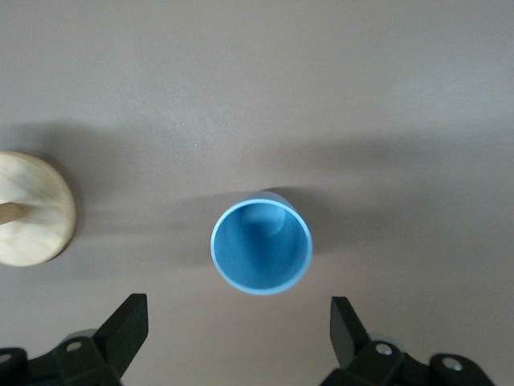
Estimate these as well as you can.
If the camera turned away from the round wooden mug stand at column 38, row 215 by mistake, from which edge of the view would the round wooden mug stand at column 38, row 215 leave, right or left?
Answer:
left
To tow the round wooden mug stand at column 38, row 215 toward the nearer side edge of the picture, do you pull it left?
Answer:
yes
